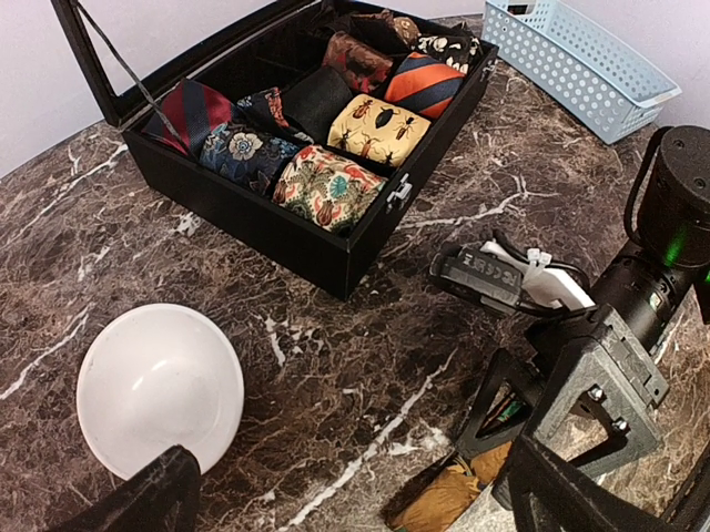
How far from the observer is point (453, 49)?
360mm

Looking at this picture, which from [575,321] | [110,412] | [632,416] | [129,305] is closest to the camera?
[632,416]

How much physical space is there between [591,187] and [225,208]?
0.39 meters

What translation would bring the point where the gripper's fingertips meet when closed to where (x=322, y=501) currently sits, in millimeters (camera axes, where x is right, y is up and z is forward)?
(-18, -104, 131)

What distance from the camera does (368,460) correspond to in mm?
238

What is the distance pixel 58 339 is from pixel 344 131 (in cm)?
31.1

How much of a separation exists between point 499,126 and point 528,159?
0.189ft

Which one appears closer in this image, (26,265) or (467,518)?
(467,518)

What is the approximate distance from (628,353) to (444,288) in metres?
0.11

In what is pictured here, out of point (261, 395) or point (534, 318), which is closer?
point (261, 395)

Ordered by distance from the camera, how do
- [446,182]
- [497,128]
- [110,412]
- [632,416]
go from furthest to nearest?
[497,128] > [446,182] > [110,412] > [632,416]

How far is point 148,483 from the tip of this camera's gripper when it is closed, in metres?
0.05

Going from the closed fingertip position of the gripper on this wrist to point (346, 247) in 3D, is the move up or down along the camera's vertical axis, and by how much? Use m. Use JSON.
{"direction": "up", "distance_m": 0.066}

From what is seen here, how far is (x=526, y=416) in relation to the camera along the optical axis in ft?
0.75

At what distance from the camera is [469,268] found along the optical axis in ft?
0.63

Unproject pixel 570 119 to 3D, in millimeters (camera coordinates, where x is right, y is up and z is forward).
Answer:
(312, 205, 436)

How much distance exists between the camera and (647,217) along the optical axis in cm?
16.2

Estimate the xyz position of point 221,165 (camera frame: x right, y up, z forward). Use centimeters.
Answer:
(-9.4, 7.7, 27.1)

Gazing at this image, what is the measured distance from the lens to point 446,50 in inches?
14.27

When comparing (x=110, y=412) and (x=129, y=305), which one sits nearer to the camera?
(x=110, y=412)

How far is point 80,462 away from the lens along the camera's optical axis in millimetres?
220

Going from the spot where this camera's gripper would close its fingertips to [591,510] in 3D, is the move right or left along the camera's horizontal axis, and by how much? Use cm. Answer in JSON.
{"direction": "right", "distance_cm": 4.5}

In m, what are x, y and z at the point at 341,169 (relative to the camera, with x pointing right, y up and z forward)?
(-0.003, 0.071, 0.268)

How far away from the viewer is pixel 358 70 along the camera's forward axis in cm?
34.7

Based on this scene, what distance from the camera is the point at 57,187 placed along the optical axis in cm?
35.6

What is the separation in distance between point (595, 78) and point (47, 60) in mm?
692
